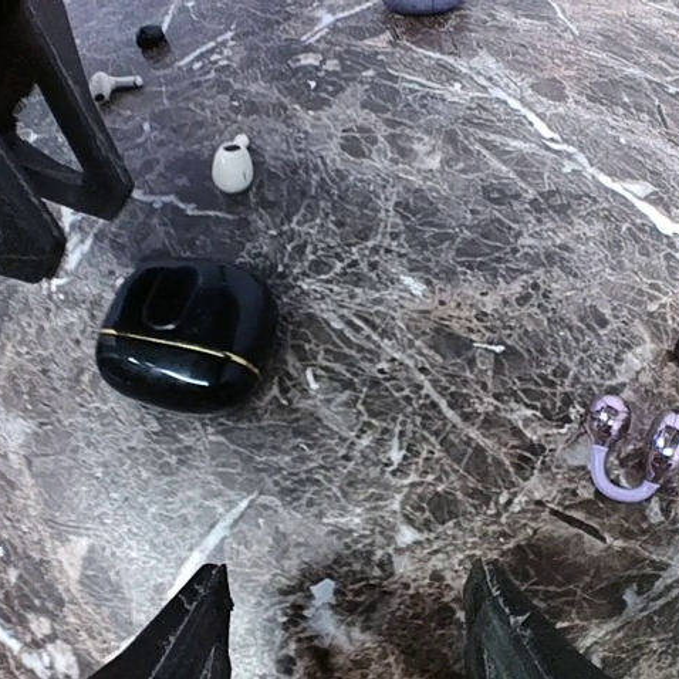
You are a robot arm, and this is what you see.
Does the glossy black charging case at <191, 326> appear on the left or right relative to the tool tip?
Left
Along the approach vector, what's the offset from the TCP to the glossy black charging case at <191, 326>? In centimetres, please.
4.9 centimetres
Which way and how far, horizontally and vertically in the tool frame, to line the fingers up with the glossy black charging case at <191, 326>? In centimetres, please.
Left 4.1 centimetres, then up 3.9 centimetres
